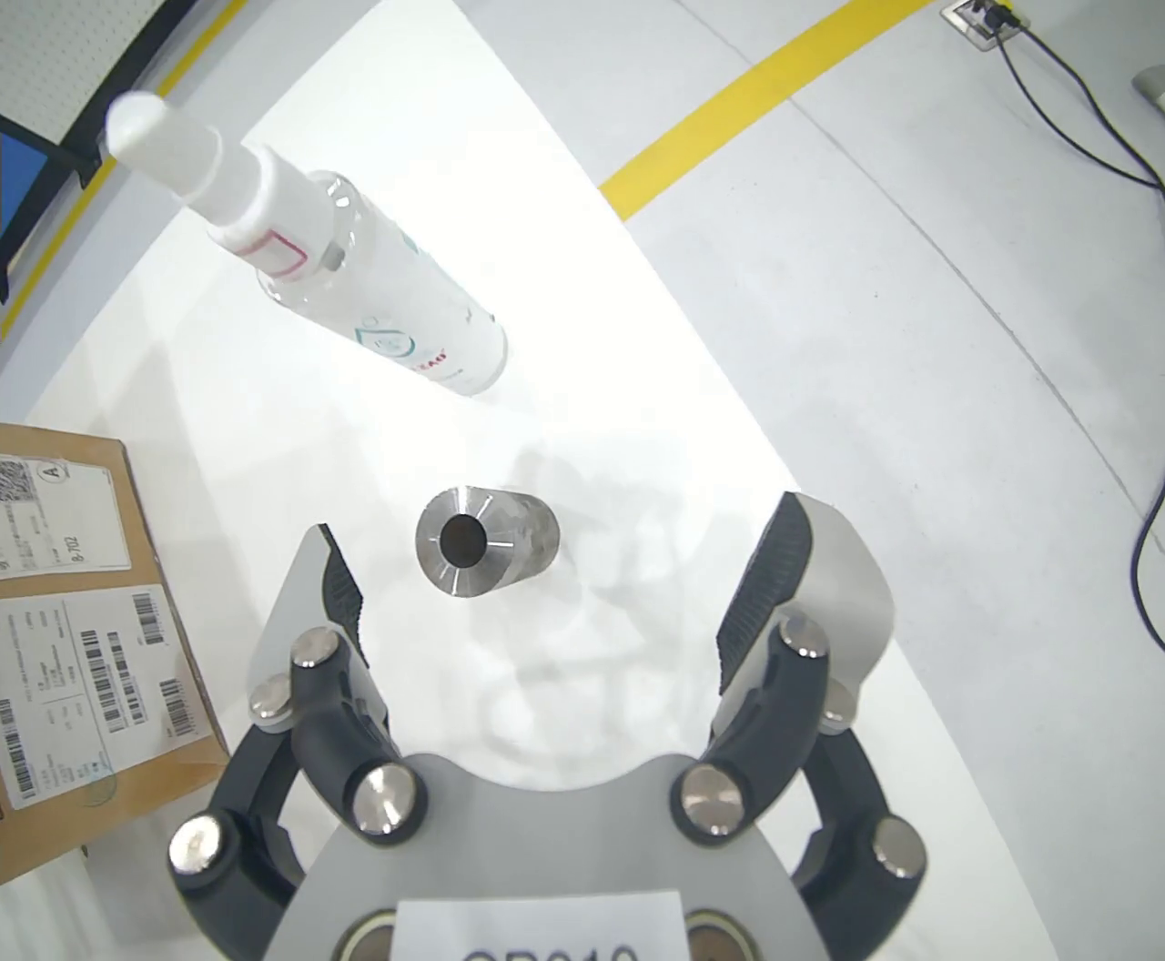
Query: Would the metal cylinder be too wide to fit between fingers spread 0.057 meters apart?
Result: no
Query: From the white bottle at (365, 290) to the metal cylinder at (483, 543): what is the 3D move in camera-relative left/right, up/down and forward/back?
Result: right 0.032 meters, down 0.076 meters, forward 0.018 meters
